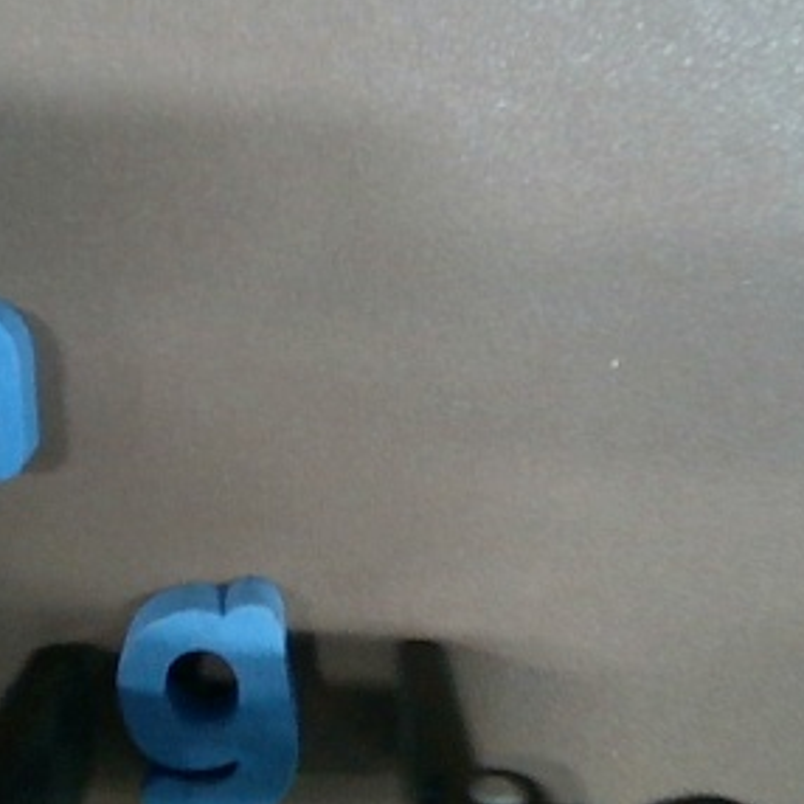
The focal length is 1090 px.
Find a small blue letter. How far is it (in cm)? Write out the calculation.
Location: (226, 754)
Edge pixels: (124, 717), (294, 696)
Apparent size = √((294 − 124)² + (717 − 696)²) = 171 px
Physical size ≈ 2.3 cm
Distance = focal length × physical size / apparent size = 1090 × 2.3 / 171 = 14.7 cm
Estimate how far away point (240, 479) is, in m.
0.150
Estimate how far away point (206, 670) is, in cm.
15.4
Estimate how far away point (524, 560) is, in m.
0.152
